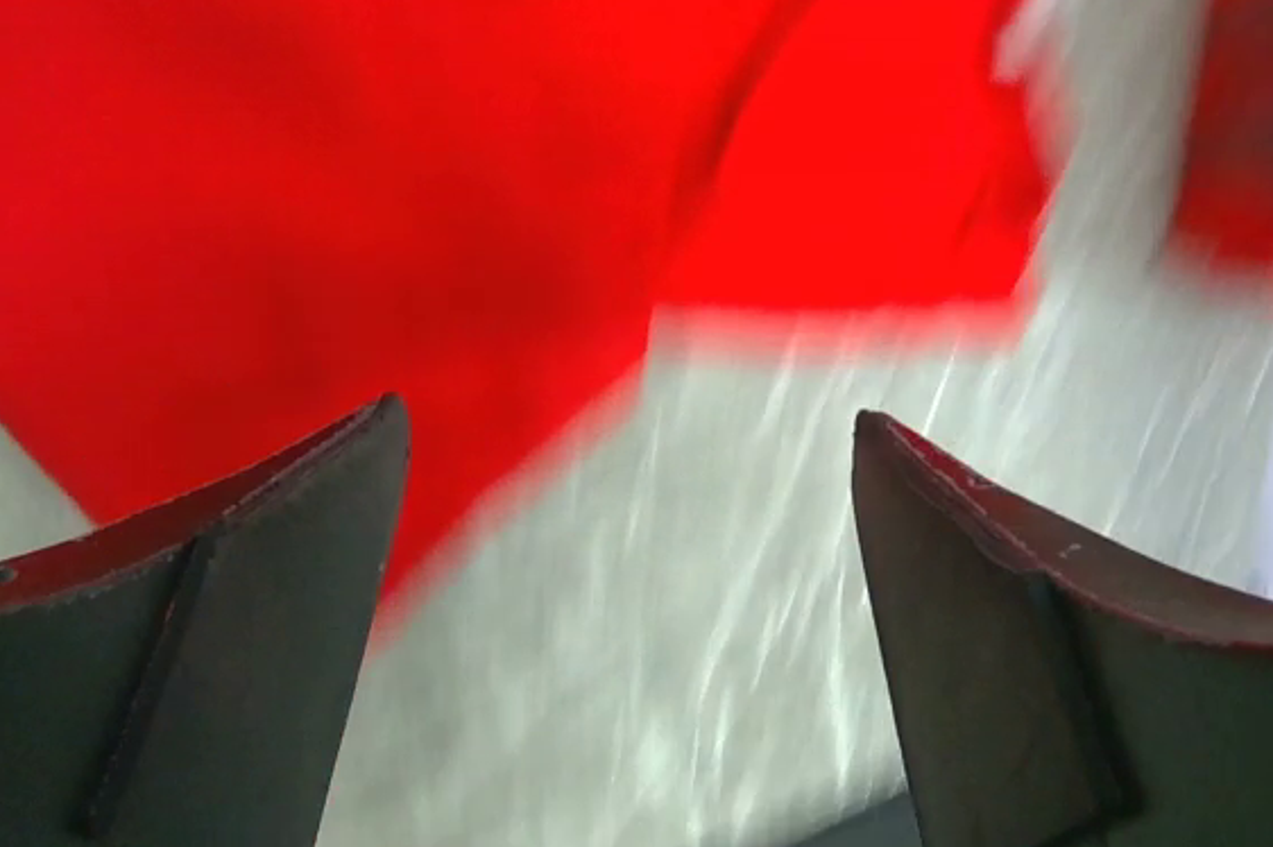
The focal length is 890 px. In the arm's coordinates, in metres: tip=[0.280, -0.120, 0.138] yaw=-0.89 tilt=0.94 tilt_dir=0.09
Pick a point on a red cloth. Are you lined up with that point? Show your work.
Red cloth: pixel (361, 82)
Going straight down, the gripper lands at: (370, 329)
Error right in the image: about -0.003 m
Error up in the image: about 0.066 m
Image right, in the arm's axes = (cos(yaw), sin(yaw)) = (cos(-0.89), sin(-0.89)) = (0.629, -0.777)
Image up, in the arm's axes = (-sin(yaw), cos(yaw)) = (0.777, 0.629)
Move = error right * image right + error up * image up = -0.003 * (0.629, -0.777) + 0.066 * (0.777, 0.629) = (0.049, 0.044) m
Goal = tip + move = (0.280, -0.120) + (0.049, 0.044) = (0.329, -0.076) m
Distance to move = sqrt(0.049^2 + 0.044^2) = 0.066 m
Lined up (within 0.02 m)? 0.066 >= 0.02, so no
